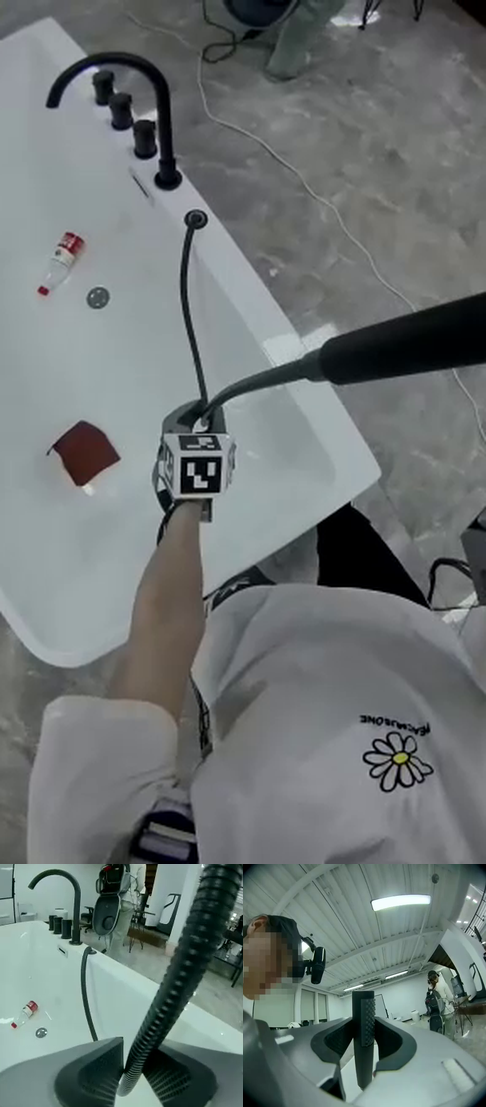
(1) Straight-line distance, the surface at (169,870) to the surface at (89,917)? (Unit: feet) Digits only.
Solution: 7.8
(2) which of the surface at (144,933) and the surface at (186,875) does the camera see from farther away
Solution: surface at (144,933)
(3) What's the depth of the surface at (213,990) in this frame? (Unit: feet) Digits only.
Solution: 5.0
